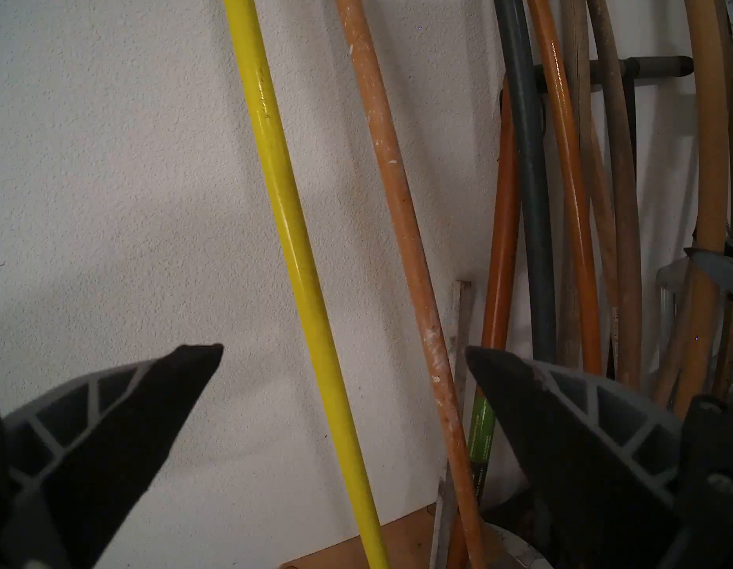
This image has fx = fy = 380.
[request] Farther one, the speckled wooden stick at (387, 147) or point (635, 227)? Tell me briefly.
[reply] Point (635, 227) lies farther out.
[request] Farther one, point (34, 251) or point (695, 337)? Tell me briefly.
[reply] Point (695, 337) lies farther out.
[request] What's the camera depth reading for point (313, 86)? Tell me briefly.
[reply] The camera is 37.3 centimetres from point (313, 86).
[request] Between point (472, 34) and the speckled wooden stick at (387, 147), how far is it? Tell me briefly.
[reply] 22.3 centimetres or so.
[request] Quick check: how far is point (313, 86) from point (695, 337)? Tell me briefly.
[reply] Straight line: 51.1 centimetres.
